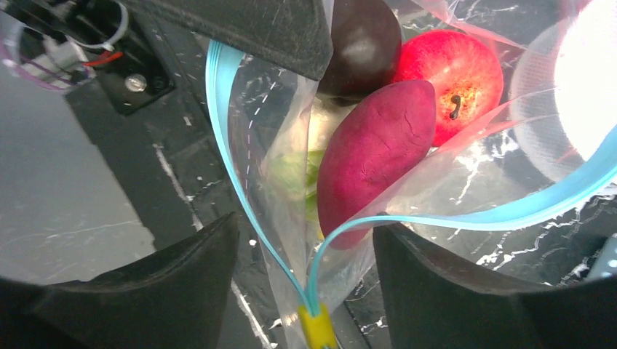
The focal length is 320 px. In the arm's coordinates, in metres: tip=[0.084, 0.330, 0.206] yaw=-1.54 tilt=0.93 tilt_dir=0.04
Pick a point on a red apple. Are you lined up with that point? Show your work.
Red apple: pixel (446, 58)
Where the gripper would land, going straight down: (307, 206)
Offset right in the image ≈ 0.087 m
Offset up in the image ≈ 0.095 m
Image right, in the arm's axes = (cos(yaw), sin(yaw)) = (cos(-1.54), sin(-1.54)) = (0.031, -1.000)
Image up, in the arm's axes = (-sin(yaw), cos(yaw)) = (1.000, 0.031)
Move = offset right · image right + offset up · image up = 0.087 · (0.031, -1.000) + 0.095 · (1.000, 0.031) = (0.098, -0.084) m
Target = tip + move = (0.084, 0.330) + (0.098, -0.084) = (0.182, 0.246) m
Length of the move = √(0.098² + (-0.084)²) = 0.129 m
Lined up (within 0.02 m)? 0.129 ≥ 0.02, so no
